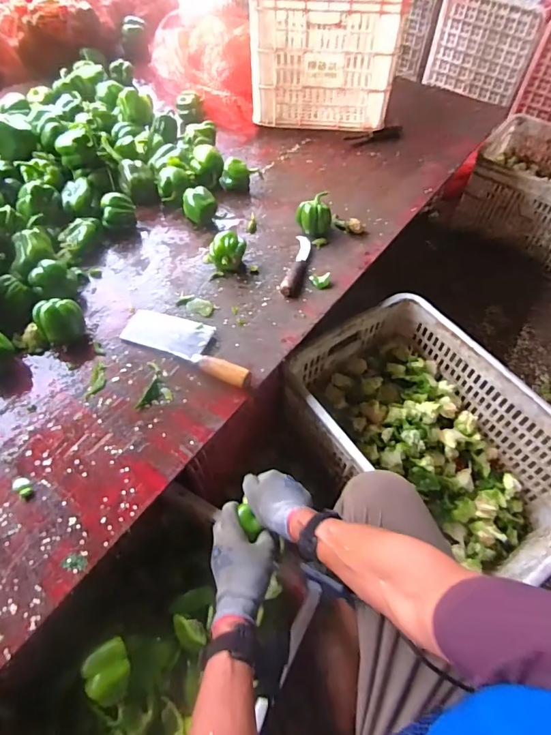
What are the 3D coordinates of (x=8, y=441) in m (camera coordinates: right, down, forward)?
(-0.408, 0.113, 0.685)

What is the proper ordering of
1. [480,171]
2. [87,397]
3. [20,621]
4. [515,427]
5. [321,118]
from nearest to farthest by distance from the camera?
[20,621] < [87,397] < [515,427] < [321,118] < [480,171]

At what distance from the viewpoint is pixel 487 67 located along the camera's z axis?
5.132 feet

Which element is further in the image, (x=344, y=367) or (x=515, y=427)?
(x=344, y=367)

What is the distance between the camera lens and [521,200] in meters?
1.334

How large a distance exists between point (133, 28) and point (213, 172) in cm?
83.1

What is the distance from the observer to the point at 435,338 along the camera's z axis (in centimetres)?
94.2

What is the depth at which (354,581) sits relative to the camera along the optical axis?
0.471 metres

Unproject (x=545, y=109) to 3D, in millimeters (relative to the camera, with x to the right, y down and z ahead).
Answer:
(898, -859, 1492)

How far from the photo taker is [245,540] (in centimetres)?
60.4

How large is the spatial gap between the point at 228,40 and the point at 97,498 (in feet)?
4.152

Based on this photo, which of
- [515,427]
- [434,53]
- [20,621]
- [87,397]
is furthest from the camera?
[434,53]

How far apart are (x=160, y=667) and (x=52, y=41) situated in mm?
1550

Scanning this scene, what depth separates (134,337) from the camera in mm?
793

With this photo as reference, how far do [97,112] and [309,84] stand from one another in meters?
0.542

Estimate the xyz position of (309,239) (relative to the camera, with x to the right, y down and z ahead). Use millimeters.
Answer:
(70, -265, 928)

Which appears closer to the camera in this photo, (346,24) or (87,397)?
(87,397)

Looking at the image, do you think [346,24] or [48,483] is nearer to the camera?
[48,483]

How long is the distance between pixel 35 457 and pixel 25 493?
55 millimetres

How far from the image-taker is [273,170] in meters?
1.212

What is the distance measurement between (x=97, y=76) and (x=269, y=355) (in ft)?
3.264

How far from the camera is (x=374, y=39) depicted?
40.81 inches

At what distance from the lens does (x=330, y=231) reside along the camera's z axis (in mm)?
957
